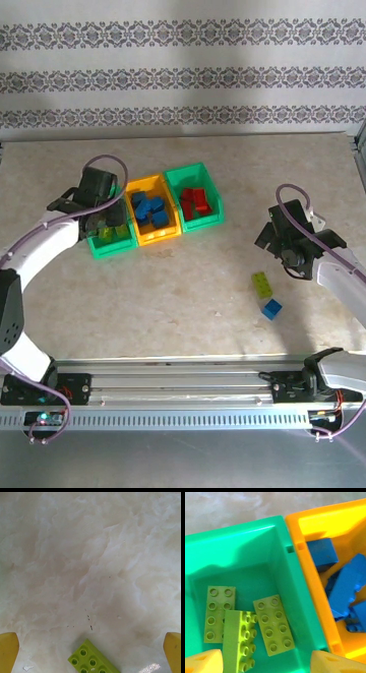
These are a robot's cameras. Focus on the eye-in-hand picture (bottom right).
TCP to the bright green plastic bin @ (216, 535) along tool axis: 82mm
Hand cam up/down from the tool axis for the bright green plastic bin @ (216, 535): up
